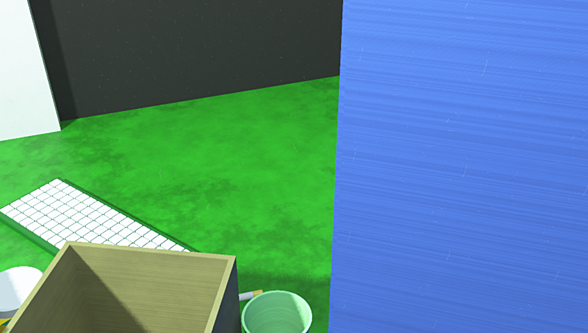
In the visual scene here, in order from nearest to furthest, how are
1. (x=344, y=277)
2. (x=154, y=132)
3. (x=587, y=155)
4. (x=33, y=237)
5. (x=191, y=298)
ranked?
(x=587, y=155) → (x=344, y=277) → (x=191, y=298) → (x=33, y=237) → (x=154, y=132)

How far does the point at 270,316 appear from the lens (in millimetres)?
737

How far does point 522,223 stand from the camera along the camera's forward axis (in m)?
0.307

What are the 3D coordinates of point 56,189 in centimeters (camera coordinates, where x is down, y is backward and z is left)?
(4.0, -102.2, 41.8)

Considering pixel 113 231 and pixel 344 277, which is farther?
pixel 113 231

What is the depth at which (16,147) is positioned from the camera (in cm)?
117.1

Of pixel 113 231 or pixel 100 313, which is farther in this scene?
pixel 113 231

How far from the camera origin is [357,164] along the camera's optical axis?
318 mm

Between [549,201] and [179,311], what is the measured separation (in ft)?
1.685

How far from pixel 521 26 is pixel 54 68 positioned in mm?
1121

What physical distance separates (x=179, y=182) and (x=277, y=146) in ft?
0.712

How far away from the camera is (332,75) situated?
144.3 centimetres

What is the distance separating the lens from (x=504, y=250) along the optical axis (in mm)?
320

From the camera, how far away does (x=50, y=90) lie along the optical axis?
1174 mm

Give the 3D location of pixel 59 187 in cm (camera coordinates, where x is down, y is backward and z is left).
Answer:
(3.7, -102.6, 41.5)

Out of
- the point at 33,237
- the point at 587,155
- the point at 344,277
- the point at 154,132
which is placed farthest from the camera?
the point at 154,132

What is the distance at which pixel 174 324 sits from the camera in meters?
0.718

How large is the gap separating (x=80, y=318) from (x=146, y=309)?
80 millimetres

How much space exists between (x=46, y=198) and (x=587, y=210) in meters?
0.912

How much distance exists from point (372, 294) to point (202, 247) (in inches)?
23.13

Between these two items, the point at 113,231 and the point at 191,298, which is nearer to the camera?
the point at 191,298

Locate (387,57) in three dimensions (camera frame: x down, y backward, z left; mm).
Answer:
(-52, -280, -45)

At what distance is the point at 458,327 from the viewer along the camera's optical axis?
0.361m
